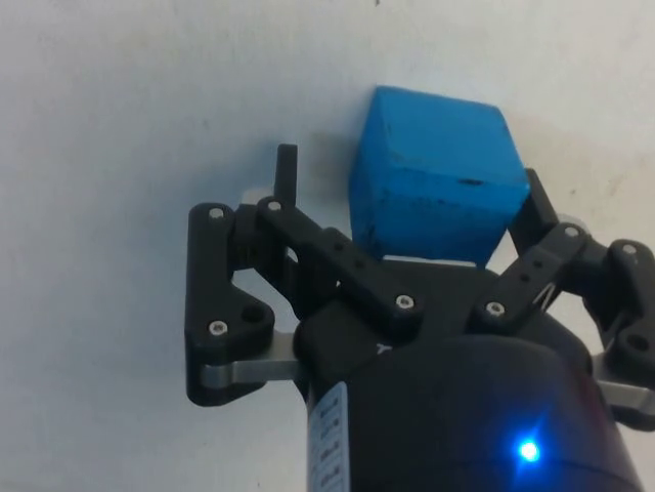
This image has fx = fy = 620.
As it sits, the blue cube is 5.3 cm tall.
